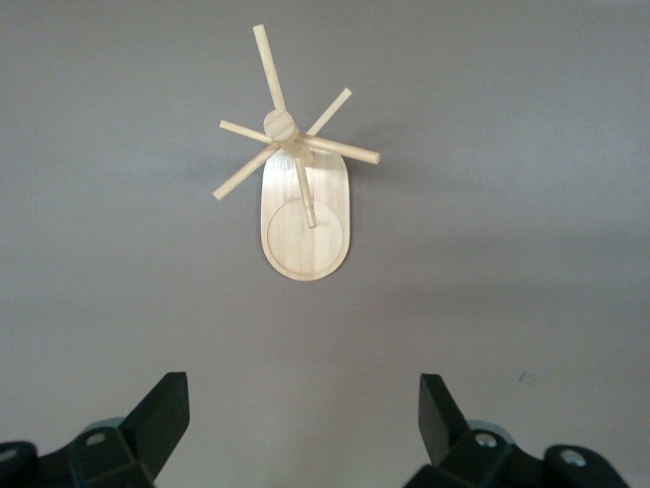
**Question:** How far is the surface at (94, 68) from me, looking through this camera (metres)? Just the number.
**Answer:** 0.593

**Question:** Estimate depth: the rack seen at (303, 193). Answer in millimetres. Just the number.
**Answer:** 440

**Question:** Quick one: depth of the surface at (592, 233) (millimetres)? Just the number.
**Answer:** 614

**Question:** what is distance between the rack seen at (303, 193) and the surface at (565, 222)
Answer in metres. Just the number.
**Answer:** 0.435

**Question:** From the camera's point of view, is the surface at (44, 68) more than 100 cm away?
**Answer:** nope

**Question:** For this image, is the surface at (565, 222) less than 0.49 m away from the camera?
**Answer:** nope

